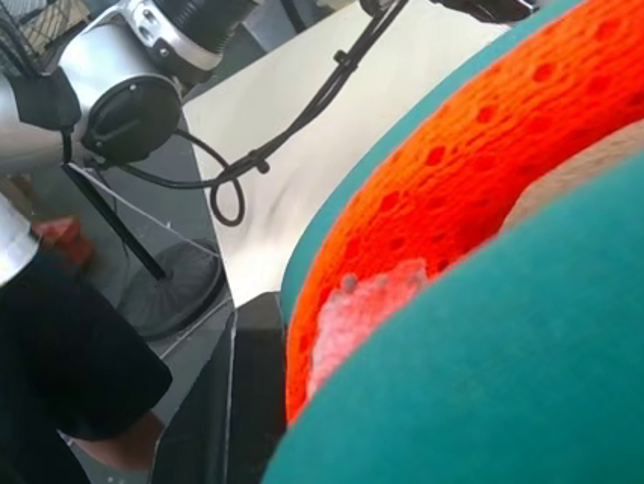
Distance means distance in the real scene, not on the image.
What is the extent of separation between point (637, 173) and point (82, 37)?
0.372 meters

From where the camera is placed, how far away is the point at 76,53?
36.2cm

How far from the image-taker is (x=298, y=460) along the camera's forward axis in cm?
6.0

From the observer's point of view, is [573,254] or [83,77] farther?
[83,77]

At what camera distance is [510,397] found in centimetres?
5.4

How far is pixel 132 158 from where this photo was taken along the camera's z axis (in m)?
0.399

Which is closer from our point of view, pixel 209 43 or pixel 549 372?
pixel 549 372

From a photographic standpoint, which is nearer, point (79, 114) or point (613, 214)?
point (613, 214)

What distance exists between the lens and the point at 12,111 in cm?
33.8

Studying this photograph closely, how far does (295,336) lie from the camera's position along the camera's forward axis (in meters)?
0.071

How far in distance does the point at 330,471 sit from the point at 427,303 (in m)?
0.020

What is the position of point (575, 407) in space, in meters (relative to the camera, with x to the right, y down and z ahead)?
(0.022, 0.014, 0.053)

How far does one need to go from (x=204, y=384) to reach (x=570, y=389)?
40 millimetres

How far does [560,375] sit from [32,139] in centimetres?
36.0

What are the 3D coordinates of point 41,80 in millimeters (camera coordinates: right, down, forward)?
(-171, -98, 355)

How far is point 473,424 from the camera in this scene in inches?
2.13

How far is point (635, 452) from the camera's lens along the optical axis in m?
0.051

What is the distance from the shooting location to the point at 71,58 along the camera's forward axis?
0.363 meters

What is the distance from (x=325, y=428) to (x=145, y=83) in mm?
344

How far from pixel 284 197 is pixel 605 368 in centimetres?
46.3

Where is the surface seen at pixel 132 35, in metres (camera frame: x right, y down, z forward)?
(-0.117, -0.127, 0.367)
